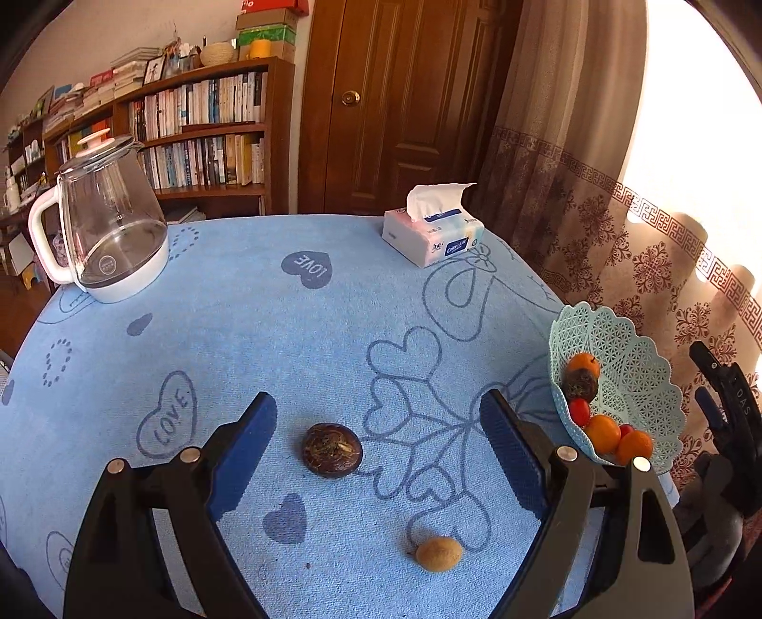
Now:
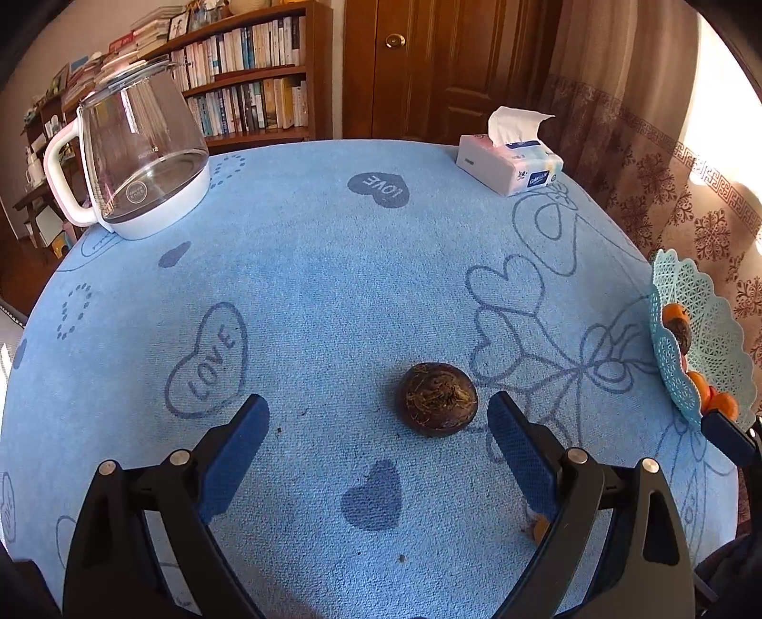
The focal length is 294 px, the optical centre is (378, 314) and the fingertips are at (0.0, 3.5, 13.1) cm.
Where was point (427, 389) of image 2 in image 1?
[320, 443]
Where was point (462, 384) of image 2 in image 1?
[348, 440]
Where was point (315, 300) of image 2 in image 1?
[246, 372]
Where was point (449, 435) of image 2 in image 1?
[343, 477]
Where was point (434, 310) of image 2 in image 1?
[337, 380]
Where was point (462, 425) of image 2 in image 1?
[350, 470]
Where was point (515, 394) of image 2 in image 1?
[401, 446]
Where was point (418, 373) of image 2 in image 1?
[315, 431]
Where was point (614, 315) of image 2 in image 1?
[515, 372]
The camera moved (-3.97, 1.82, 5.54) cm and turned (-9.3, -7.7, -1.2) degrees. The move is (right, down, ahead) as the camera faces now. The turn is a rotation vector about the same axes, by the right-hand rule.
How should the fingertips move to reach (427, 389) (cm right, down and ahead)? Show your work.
In image 1: (320, 443)
Lens distortion: too large to triangulate
Depth by eye ≈ 14.0 cm
Right of the camera = (x - centre x) · depth / focal length = (427 - 378) · 14.0 / 294 = 2.3 cm
Down from the camera = (y - centre y) · depth / focal length = (389 - 314) · 14.0 / 294 = 3.6 cm
From the fingertips = (right, down, depth) - fingertips = (2.3, 3.6, 14.0) - (0.0, 3.5, 13.1) = (2.3, 0.1, 0.9) cm
Between the fingers? maybe
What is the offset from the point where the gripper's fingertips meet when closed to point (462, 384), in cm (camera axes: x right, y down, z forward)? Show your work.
In image 1: (348, 440)
Lens distortion: too large to triangulate
Depth by eye ≈ 14.4 cm
Right of the camera ≈ 4.4 cm
Down from the camera ≈ 3.7 cm
From the fingertips = (right, down, depth) - fingertips = (4.4, 3.7, 14.4) - (0.0, 3.5, 13.1) = (4.4, 0.2, 1.3) cm
Between the fingers? maybe
